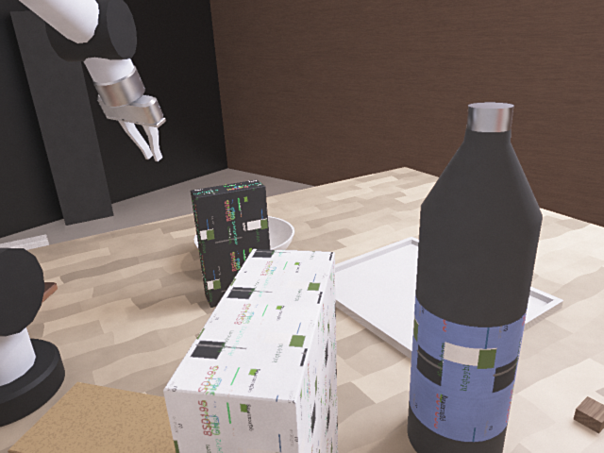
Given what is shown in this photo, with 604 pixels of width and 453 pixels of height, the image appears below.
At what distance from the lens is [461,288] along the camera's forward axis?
1.101ft

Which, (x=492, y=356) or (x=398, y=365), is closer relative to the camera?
(x=492, y=356)

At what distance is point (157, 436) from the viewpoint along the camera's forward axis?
1.227 feet

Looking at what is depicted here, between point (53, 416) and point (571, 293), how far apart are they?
2.196ft

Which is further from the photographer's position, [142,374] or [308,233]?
[308,233]

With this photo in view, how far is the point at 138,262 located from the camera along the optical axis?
82.0 centimetres

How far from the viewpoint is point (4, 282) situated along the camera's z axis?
1.481 feet

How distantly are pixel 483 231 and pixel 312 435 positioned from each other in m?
0.175

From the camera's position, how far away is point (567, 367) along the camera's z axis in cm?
52.2

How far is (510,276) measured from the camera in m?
0.327

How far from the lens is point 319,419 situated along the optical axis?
267mm

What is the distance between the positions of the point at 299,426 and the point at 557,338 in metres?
0.492

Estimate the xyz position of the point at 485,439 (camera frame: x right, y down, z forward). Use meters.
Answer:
(0.155, 0.180, 0.386)

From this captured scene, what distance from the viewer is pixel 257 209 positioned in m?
0.646

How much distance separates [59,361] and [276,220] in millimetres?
440

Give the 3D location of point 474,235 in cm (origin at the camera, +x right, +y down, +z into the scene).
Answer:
(11.9, 0.6, 31.7)
